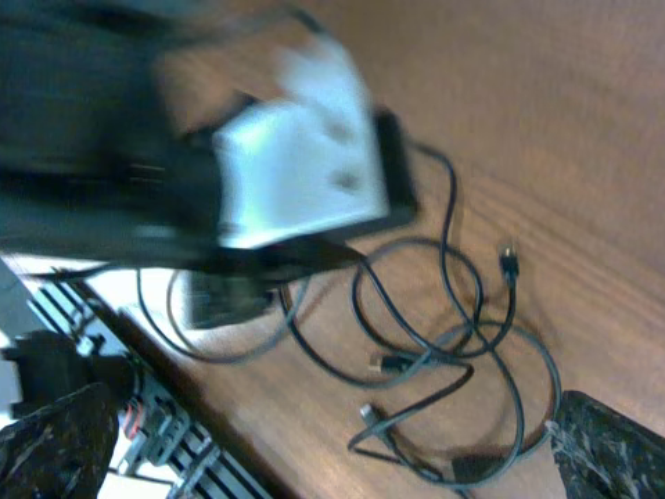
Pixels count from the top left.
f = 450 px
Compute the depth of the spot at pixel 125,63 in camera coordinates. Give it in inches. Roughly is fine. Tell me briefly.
The spot at pixel 125,63 lies at roughly 4 in from the camera.
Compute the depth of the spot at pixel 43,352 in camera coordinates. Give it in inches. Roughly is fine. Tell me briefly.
The spot at pixel 43,352 lies at roughly 15 in from the camera.
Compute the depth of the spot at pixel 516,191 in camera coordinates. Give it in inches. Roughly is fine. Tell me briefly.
The spot at pixel 516,191 lies at roughly 16 in from the camera.
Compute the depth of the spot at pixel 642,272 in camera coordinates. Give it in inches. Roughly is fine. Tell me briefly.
The spot at pixel 642,272 lies at roughly 14 in from the camera.
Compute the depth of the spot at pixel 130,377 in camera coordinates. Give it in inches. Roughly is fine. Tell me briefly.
The spot at pixel 130,377 lies at roughly 19 in from the camera.
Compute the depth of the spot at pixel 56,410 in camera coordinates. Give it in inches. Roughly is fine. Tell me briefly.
The spot at pixel 56,410 lies at roughly 3 in from the camera.
